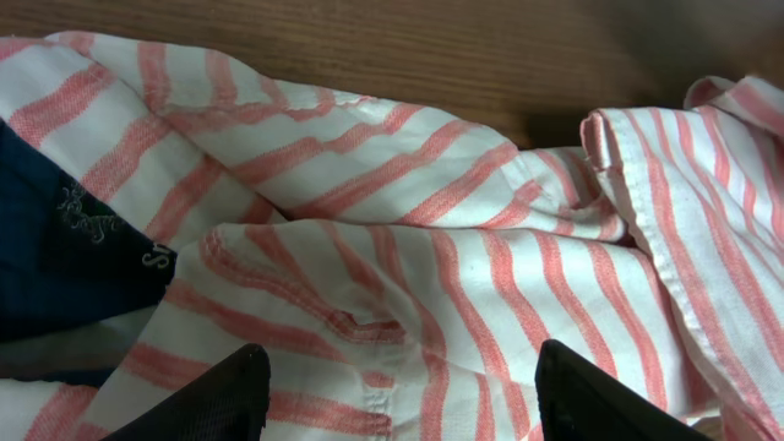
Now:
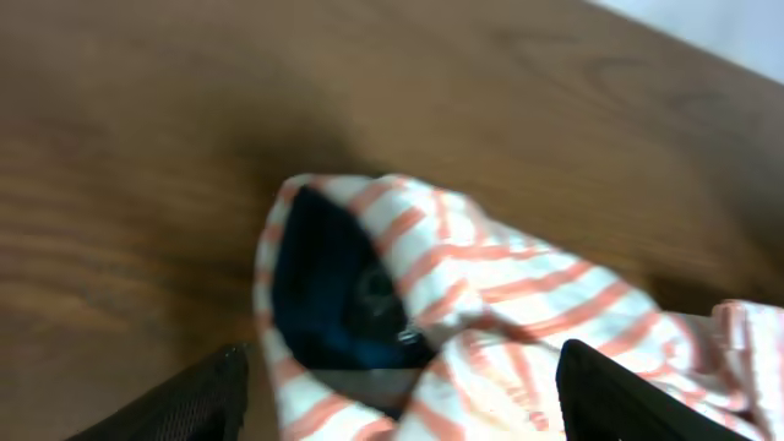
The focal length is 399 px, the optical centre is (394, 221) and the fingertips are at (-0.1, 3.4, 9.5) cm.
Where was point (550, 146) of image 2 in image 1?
out of view
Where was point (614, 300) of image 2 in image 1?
[446, 144]
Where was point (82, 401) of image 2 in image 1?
out of view
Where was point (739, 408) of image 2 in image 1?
[616, 235]
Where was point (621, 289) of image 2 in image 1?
[457, 129]
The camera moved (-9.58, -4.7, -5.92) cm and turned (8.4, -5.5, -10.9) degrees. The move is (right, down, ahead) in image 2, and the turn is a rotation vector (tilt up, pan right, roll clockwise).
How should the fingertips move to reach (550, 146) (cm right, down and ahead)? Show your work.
Match in image 1: out of view, so can't triangulate
Depth: about 30.0 cm
Right of the camera = (x - centre x) * depth / focal length = (550 - 394) * 30.0 / 399 = 11.7 cm
Down from the camera = (y - centre y) * depth / focal length = (146 - 221) * 30.0 / 399 = -5.6 cm
Offset = (right, down, depth) - fingertips = (11.7, -5.6, 30.0) - (-0.1, 3.4, 9.5) = (11.8, -9.0, 20.5) cm
Is that point where the fingertips would close? no
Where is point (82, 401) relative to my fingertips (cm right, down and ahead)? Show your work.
Match in image 1: out of view, so can't triangulate
Depth: about 15.1 cm
Right of the camera: about -12.0 cm
Down from the camera: about 6.9 cm
Offset = (right, down, depth) - fingertips = (-12.0, 6.9, 15.1) - (-0.1, 3.4, 9.5) = (-11.9, 3.5, 5.6) cm
Is that point where the fingertips would close? no
